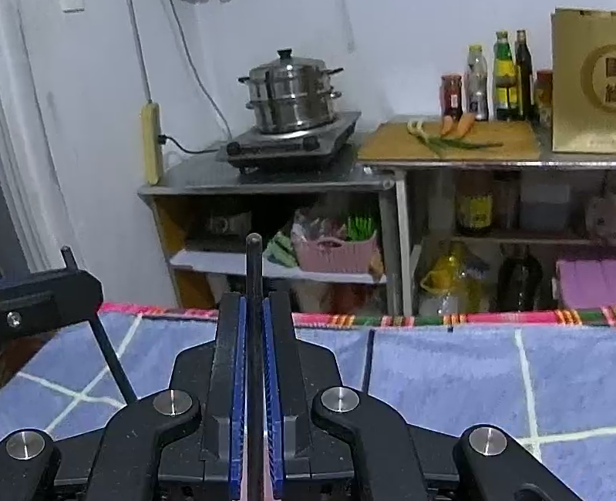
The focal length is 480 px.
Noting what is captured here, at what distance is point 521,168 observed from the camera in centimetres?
96.1

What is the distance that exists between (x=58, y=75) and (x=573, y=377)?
3.984 feet

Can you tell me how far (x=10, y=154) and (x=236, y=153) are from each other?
60.5 centimetres

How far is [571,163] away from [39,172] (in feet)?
4.151

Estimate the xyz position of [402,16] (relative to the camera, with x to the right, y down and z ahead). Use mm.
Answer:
(309, -709, 1321)

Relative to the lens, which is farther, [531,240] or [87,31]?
[531,240]

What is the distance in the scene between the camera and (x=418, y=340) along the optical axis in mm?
508

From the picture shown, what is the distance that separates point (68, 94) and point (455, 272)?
1239mm

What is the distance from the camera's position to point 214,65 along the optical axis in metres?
1.595

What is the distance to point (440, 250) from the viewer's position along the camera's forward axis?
146.6 cm

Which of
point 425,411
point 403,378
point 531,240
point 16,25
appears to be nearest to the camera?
point 425,411

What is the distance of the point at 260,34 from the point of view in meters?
1.494

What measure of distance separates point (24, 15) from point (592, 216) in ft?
5.428

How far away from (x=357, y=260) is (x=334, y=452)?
1.159 metres

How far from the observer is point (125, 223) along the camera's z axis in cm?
128.9

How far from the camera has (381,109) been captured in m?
1.483

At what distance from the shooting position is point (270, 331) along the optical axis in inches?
4.17

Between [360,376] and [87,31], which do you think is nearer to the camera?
[360,376]

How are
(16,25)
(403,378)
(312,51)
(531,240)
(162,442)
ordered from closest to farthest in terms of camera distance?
(162,442)
(403,378)
(16,25)
(531,240)
(312,51)

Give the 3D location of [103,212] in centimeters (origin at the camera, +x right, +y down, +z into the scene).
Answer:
(-55.5, -9.6, 120.7)

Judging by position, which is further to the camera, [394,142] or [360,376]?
[394,142]

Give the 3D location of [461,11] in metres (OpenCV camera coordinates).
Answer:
(0.486, -0.698, 1.251)

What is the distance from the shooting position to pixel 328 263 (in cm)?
126.1
